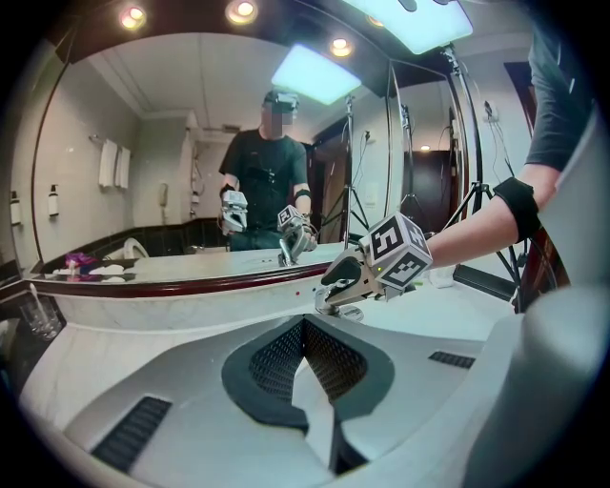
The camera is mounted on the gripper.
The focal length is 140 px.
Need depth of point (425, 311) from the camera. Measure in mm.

357

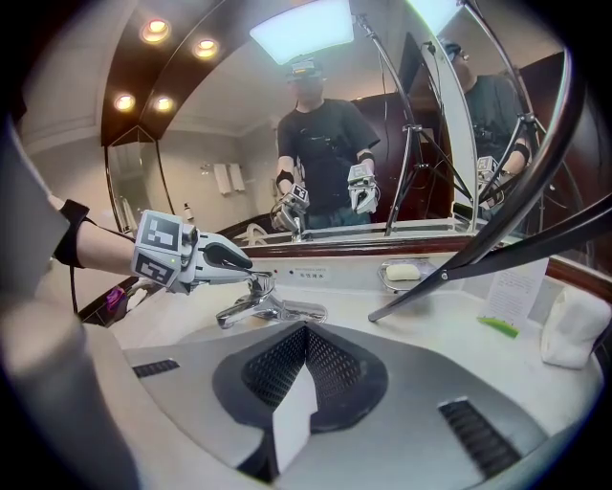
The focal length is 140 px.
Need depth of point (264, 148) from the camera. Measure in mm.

1654

